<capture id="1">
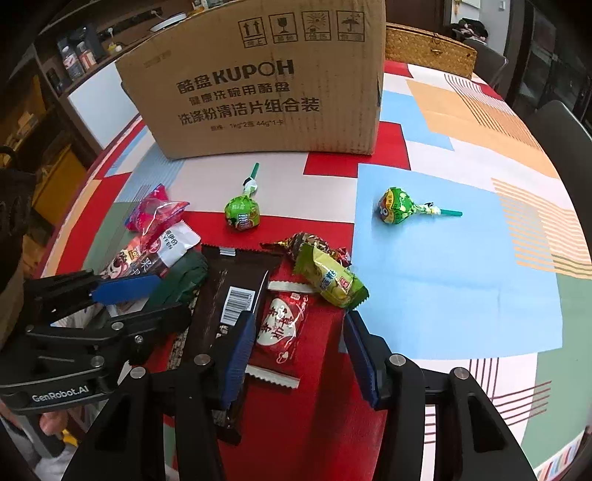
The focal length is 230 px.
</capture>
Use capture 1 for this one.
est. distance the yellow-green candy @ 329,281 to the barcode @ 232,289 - 5.8cm.
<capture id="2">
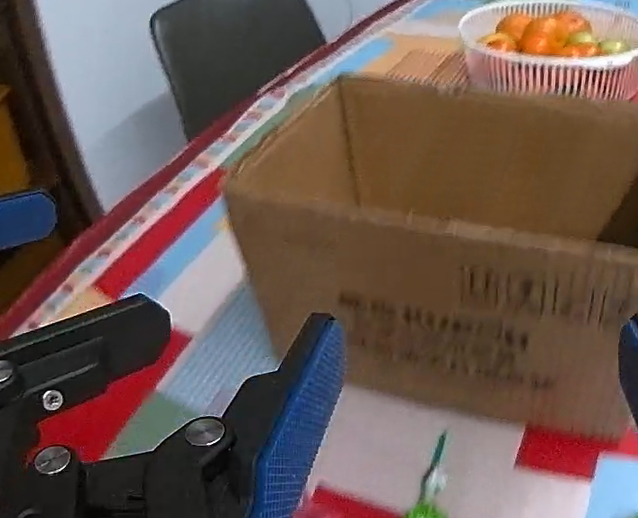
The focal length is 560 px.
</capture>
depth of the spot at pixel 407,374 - 31.9cm.
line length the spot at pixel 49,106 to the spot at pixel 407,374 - 103.3cm.
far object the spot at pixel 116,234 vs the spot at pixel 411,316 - The spot at pixel 116,234.
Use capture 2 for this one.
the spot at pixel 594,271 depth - 20.4cm.
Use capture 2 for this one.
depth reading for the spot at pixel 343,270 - 28.0cm.
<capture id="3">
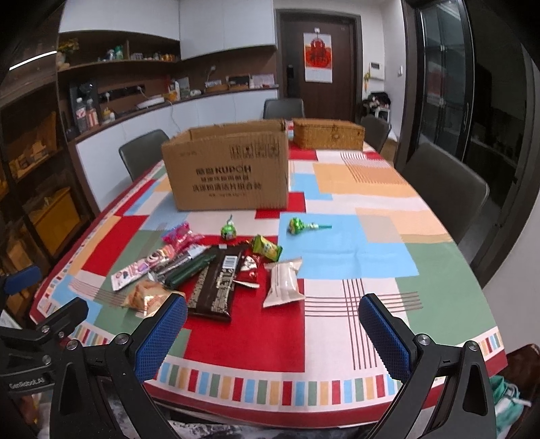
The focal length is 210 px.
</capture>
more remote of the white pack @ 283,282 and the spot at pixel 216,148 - The spot at pixel 216,148.
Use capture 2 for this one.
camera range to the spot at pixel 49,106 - 105.1cm.
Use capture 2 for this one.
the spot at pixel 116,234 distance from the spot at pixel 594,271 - 47.0cm.
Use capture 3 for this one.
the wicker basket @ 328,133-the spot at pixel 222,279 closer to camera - The spot at pixel 222,279.
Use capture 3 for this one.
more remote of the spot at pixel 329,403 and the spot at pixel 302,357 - The spot at pixel 302,357.
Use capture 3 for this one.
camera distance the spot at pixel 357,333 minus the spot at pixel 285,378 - 3.5cm.
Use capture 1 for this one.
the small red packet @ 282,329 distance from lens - 11.5cm.
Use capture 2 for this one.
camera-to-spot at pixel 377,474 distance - 31.1cm.
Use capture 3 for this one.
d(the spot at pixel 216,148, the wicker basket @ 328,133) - 49.1cm.
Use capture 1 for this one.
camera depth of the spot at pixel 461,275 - 13.2cm.
